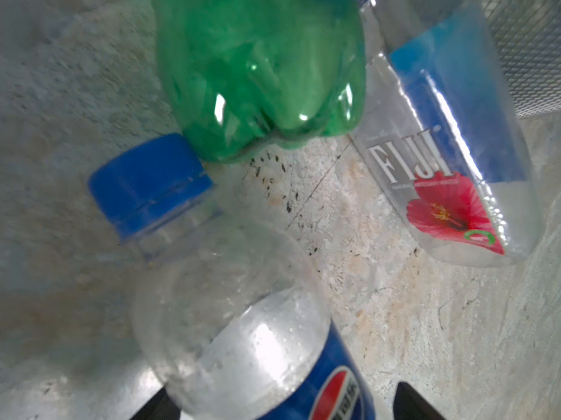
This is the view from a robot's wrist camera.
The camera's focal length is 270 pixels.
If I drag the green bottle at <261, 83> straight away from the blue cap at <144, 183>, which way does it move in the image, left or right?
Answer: right
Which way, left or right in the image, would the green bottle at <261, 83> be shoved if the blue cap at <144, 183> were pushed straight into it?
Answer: right
